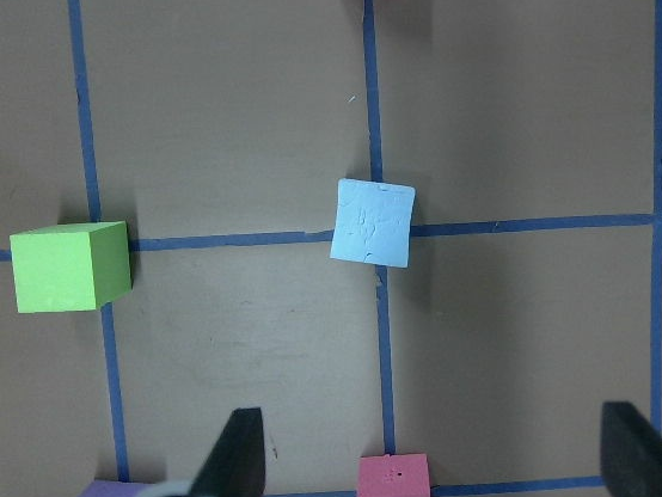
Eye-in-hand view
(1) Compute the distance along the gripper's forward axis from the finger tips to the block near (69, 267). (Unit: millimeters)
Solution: about 250 mm
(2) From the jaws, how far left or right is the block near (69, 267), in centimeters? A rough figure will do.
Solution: 25 cm to the left
